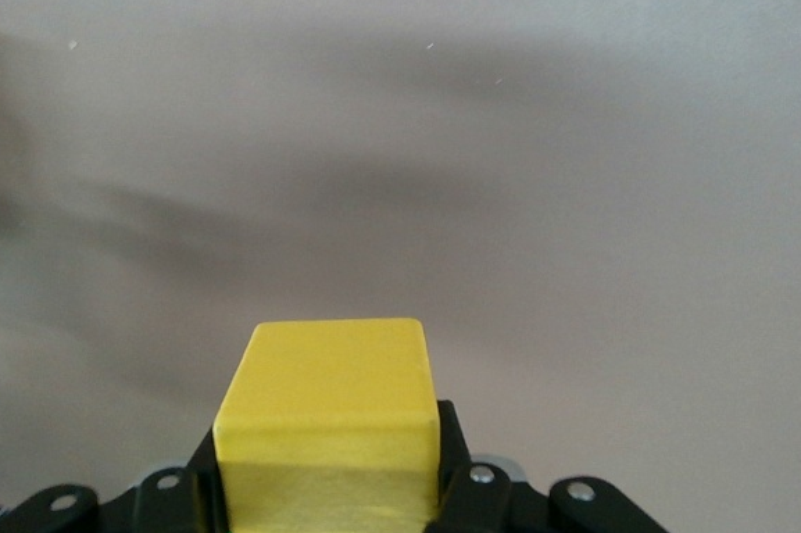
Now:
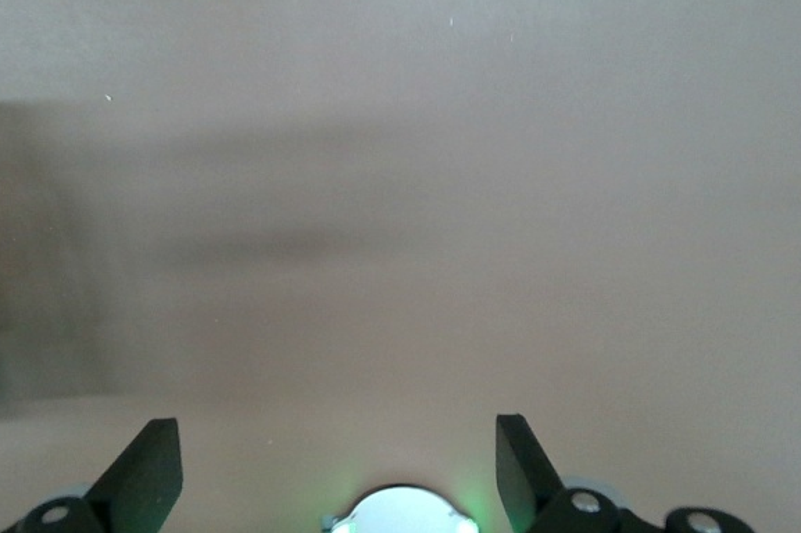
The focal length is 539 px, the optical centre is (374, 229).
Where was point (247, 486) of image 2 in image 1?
[154, 450]
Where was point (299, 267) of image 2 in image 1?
[226, 266]
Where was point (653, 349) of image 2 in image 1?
[582, 478]
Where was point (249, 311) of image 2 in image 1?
[174, 293]
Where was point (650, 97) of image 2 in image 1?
[646, 203]
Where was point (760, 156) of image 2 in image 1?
[772, 313]
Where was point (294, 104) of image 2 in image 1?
[244, 100]
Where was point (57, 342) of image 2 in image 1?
[10, 262]
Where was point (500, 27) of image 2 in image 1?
[480, 71]
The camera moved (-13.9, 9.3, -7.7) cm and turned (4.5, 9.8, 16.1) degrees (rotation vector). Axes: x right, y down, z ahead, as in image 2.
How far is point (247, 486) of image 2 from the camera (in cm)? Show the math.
In image 1: (154, 450)
Lens distortion: small
Corrected for the turn = (154, 450) rotated by (-4.5, -9.8, -16.1) degrees = (114, 595)
Parallax in x = 114 - 247 = -133 px
Pixels from centre = 114 - 374 = -260 px
Depth = (focal length * move right - pixels from centre * move ahead) / parallax = (539 * (-13.9) - (-260) * (-7.7)) / (-133) = (-7492.1 - 2002) / (-133) = -9494.1 / (-133) = 71.4 cm
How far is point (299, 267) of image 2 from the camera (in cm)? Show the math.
In image 1: (226, 266)
Lens distortion: small
Corrected for the turn = (226, 266) rotated by (-4.5, -9.8, -16.1) degrees = (144, 368)
Parallax in x = 144 - 299 = -155 px
Pixels from centre = 144 - 374 = -230 px
Depth = (focal length * move right - pixels from centre * move ahead) / parallax = (539 * (-13.9) - (-230) * (-7.7)) / (-155) = (-7492.1 - 1771) / (-155) = -9263.1 / (-155) = 59.8 cm
